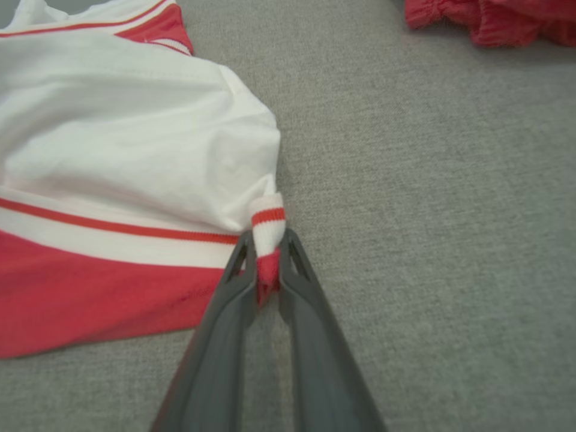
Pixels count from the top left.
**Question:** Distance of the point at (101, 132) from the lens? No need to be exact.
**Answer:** 115 mm.

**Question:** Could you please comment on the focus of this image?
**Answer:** Slightly soft, with the near gripper parts blurred.

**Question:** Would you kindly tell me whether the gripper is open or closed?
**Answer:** The gripper is closed on a pinched bit of cloth.

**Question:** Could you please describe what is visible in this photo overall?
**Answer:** A dark gripper reaches in from the bottom of the view and holds a corner of a white and red striped piece of fabric. The fabric lies on a grey, woven-looking surface. A separate piece of gathered red fabric is partly visible at the top right.

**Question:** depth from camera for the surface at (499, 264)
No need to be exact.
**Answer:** 102 mm.

